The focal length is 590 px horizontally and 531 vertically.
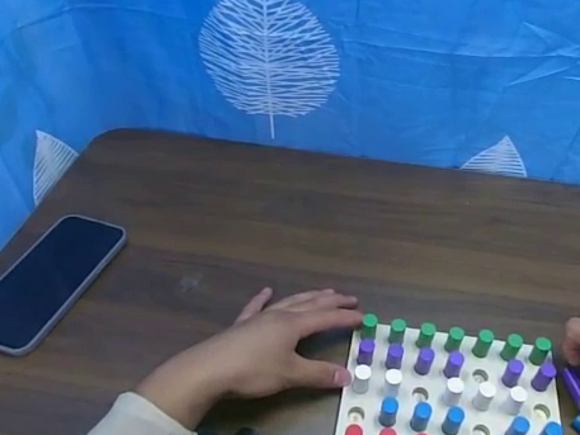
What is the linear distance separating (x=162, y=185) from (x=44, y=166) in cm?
13.2

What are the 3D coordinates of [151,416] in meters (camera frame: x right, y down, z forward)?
(-0.093, 0.149, 0.461)

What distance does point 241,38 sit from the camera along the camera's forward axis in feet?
2.128

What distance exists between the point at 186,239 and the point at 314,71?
0.256m

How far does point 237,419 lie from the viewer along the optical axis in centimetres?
54.1

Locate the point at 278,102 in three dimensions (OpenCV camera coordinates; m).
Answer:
(-0.014, -0.157, 0.727)

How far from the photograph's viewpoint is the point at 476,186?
0.759m

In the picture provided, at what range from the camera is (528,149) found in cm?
71.7

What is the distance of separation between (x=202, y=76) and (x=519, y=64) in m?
0.374

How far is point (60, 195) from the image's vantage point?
2.445ft

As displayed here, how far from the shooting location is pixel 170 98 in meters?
0.771

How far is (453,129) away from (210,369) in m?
0.420

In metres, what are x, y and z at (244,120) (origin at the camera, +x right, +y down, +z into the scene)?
(-0.058, -0.139, 0.766)

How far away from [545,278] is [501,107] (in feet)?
0.730

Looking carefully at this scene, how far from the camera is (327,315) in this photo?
56.6cm

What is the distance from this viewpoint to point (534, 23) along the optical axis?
0.568 meters

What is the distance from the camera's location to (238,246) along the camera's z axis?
693 millimetres
